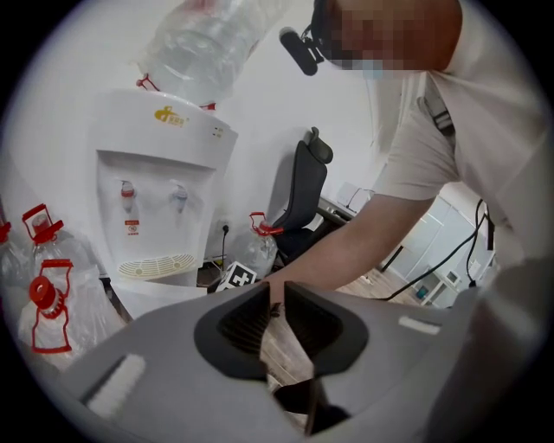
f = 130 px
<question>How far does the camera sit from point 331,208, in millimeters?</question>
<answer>1218 millimeters</answer>
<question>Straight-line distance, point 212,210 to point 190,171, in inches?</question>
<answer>4.8 inches</answer>
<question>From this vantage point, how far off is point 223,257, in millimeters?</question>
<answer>827 millimeters</answer>
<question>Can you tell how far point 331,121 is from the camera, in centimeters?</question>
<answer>89.7 centimeters</answer>
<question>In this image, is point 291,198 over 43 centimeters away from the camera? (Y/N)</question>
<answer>Y</answer>
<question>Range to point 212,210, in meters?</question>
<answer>0.336 meters</answer>
